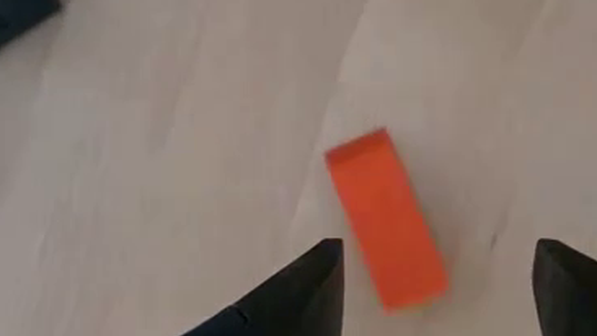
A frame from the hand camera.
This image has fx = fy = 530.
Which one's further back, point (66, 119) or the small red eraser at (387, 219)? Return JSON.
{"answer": "point (66, 119)"}

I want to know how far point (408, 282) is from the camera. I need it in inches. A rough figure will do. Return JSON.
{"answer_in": 6}

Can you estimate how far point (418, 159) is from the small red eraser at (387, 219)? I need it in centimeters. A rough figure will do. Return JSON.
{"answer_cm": 2}

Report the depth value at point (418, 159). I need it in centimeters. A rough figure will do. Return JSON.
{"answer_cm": 15}

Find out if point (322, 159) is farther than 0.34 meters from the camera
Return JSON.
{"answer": false}

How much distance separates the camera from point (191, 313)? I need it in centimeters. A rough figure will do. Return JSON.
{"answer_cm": 16}

